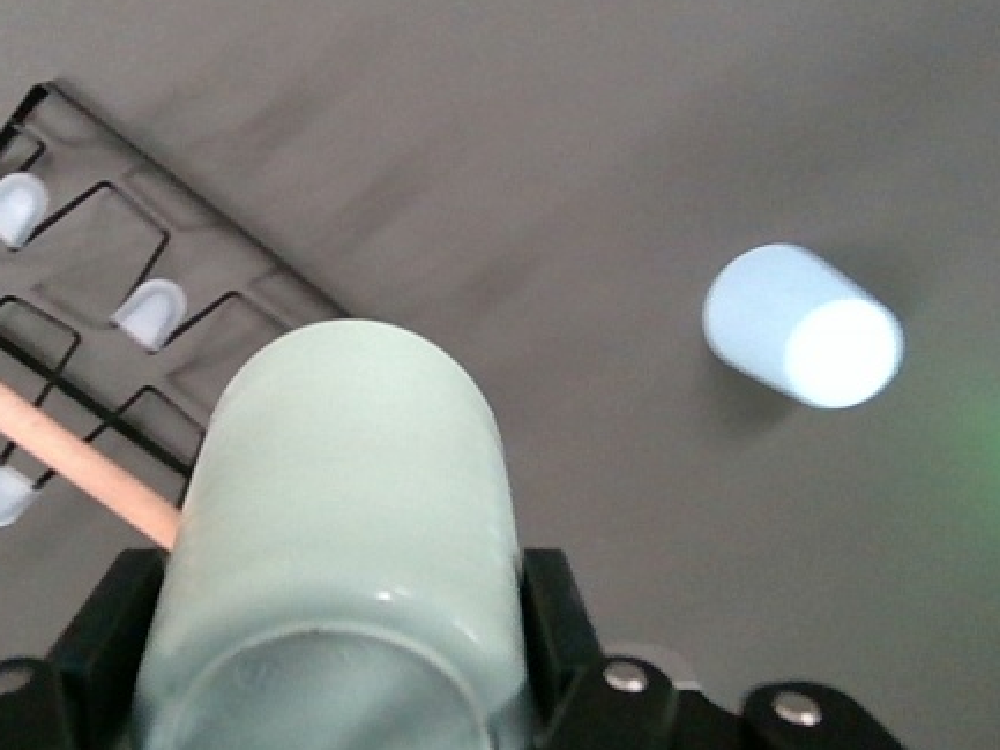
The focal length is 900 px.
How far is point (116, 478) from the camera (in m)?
0.321
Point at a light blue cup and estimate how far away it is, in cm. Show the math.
Location: (800, 328)
Edge pixels: (715, 277), (893, 379)
Size in the image = sqrt((893 - 715)^2 + (379 - 277)^2) = 205 px
Physical size: about 10.6 cm
Depth = focal length * physical size / size in the image = 900 * 10.6 / 205 = 46.5 cm
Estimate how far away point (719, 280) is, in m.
0.504
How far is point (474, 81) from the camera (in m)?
0.466
